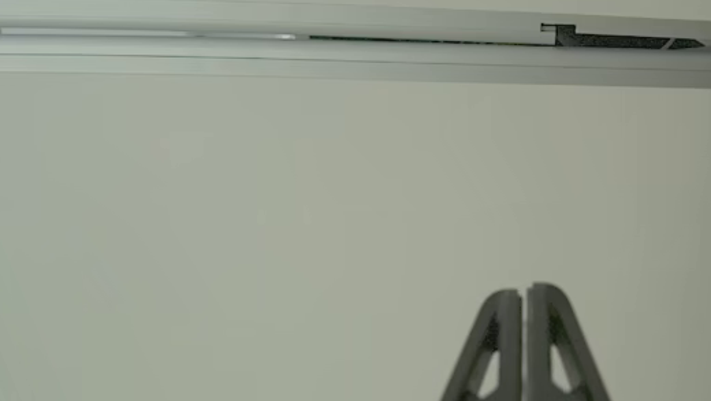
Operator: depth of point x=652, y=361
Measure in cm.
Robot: 77.7
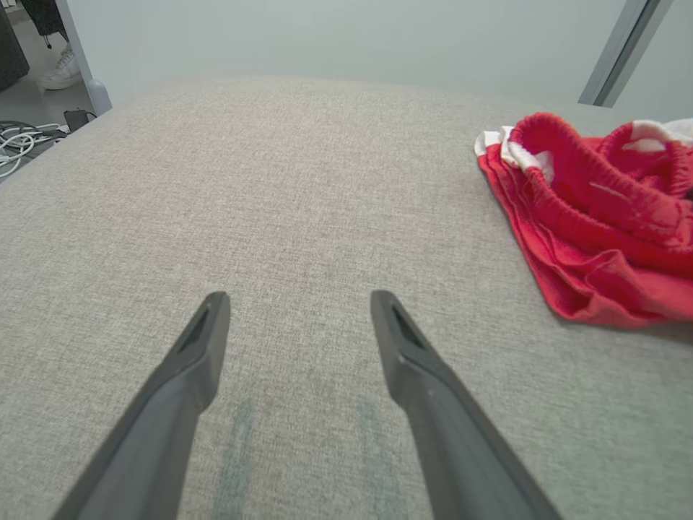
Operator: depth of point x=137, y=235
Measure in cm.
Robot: 19.2
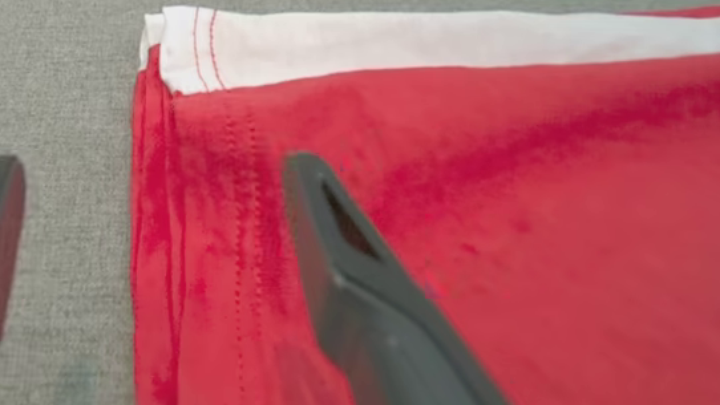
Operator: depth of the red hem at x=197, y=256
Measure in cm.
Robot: 15.3
